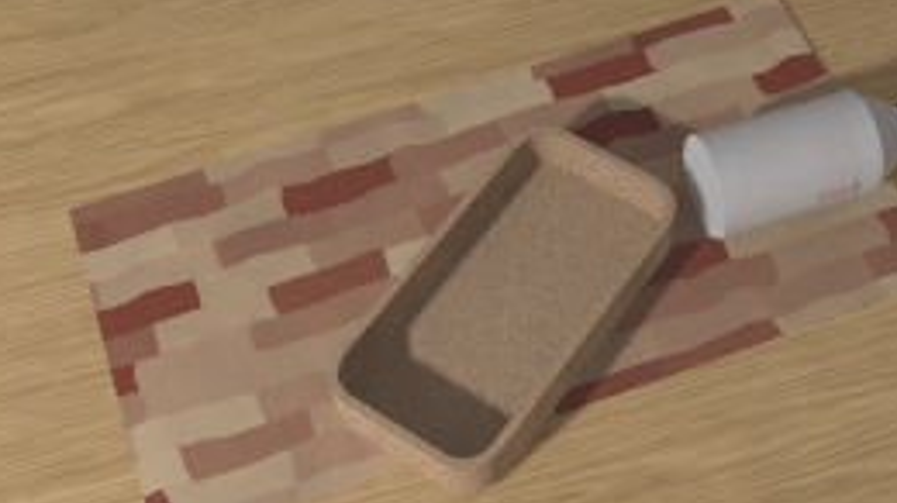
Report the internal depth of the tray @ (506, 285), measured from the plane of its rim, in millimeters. 30 mm
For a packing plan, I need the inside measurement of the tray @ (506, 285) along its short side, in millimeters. 100 mm
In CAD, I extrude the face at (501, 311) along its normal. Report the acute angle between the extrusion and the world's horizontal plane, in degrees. 90°
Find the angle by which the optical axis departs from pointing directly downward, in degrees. 33°
